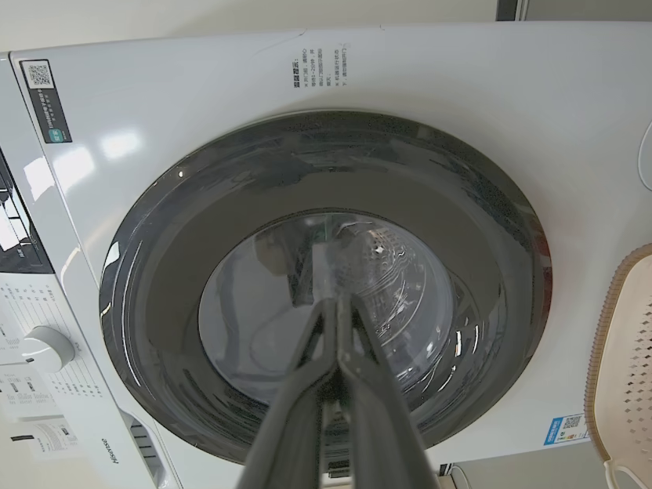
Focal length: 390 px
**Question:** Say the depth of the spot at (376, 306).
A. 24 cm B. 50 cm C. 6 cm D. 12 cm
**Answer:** B.

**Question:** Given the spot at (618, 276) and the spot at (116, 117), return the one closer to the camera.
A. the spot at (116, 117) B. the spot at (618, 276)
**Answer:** A.

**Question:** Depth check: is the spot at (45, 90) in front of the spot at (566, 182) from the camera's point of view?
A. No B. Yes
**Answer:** B.

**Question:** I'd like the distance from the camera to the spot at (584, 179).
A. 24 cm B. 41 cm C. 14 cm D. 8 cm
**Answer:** B.

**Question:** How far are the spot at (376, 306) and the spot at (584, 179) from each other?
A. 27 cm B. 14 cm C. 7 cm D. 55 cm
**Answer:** A.

